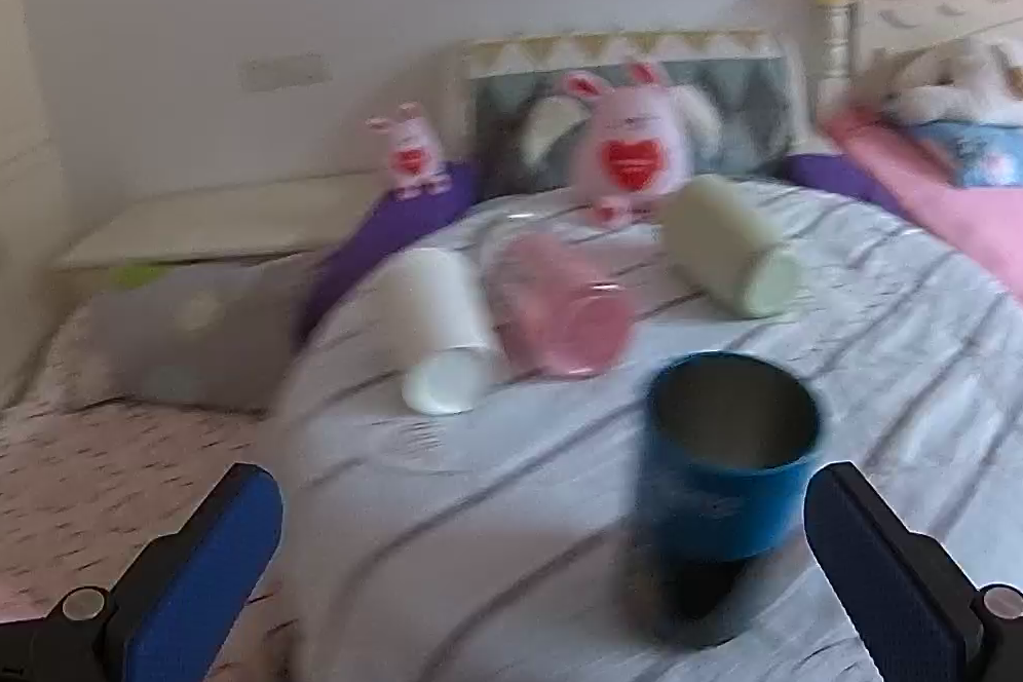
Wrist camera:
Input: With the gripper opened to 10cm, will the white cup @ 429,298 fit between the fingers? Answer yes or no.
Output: yes
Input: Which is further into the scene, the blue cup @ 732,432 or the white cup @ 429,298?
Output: the white cup
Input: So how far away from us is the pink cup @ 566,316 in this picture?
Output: 37.5cm
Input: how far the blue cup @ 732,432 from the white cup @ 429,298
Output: 21.6cm
